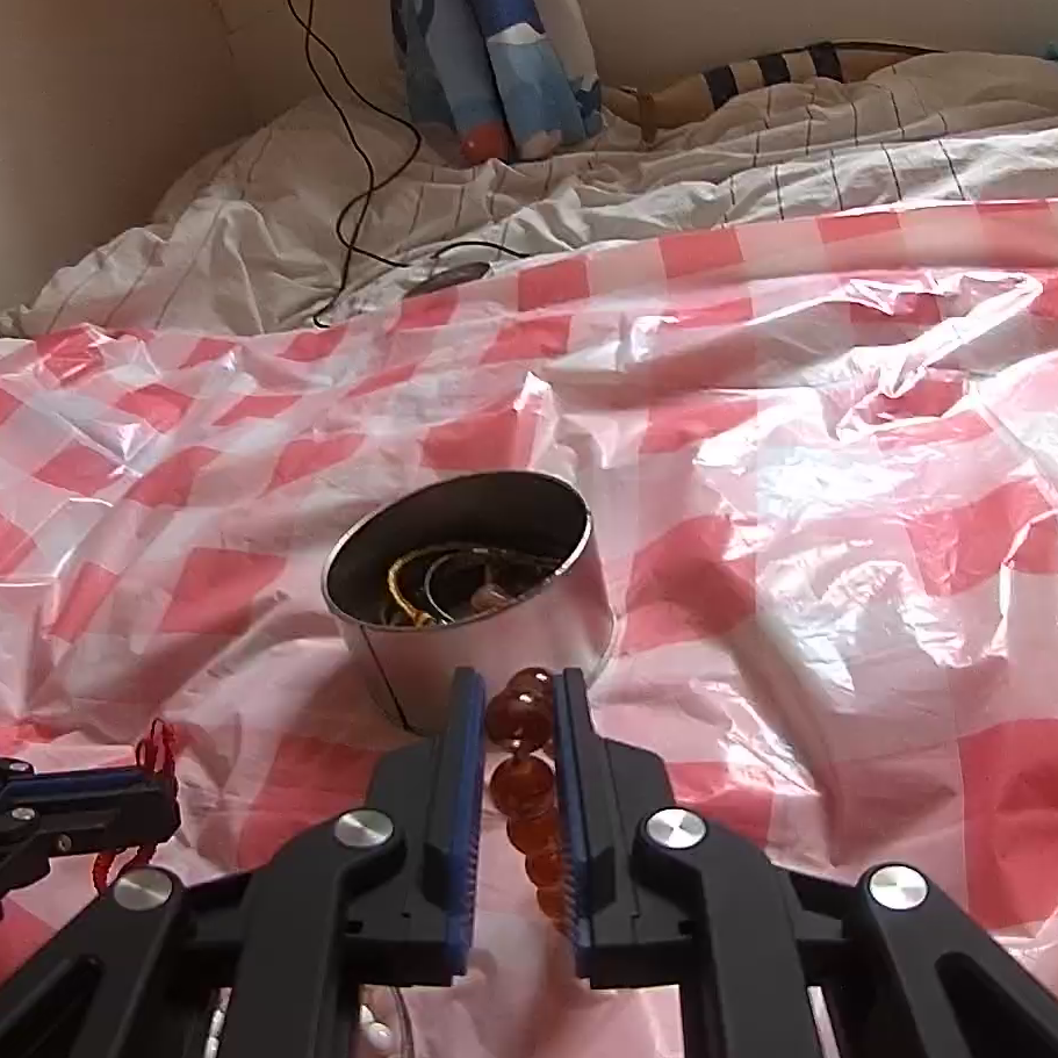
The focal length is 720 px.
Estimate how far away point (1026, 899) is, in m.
0.122
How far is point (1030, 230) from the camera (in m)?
0.356
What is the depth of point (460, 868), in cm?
7.5
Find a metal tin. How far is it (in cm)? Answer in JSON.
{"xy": [563, 623], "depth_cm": 22.8}
